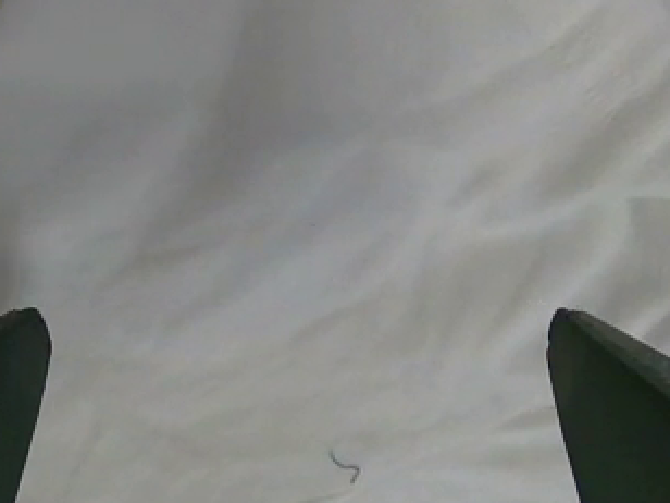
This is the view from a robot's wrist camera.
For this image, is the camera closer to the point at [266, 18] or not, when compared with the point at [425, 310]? yep
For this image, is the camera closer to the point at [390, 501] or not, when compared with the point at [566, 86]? nope
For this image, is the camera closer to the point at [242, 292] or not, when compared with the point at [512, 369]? yep
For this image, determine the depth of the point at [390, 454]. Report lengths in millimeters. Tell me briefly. Relative to the camera, the point at [390, 454] sits at a depth of 226 millimeters.
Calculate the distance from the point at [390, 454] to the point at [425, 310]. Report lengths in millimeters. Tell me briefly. The distance of the point at [390, 454] from the point at [425, 310] is about 46 millimeters.
